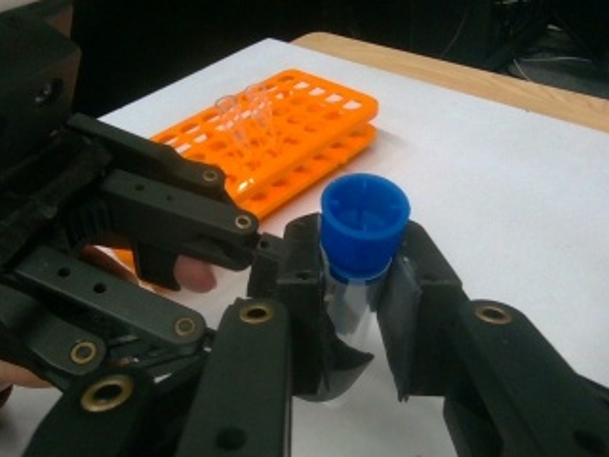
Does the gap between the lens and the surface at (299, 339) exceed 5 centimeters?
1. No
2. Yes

2

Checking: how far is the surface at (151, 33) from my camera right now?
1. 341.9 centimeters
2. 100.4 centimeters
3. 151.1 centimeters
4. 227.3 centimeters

2

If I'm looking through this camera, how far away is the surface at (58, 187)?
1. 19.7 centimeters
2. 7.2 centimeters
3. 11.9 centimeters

3

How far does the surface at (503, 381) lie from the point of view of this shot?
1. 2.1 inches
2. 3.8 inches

1

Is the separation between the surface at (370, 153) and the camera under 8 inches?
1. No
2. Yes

1

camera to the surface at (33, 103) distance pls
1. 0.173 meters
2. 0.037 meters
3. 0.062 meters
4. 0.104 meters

4

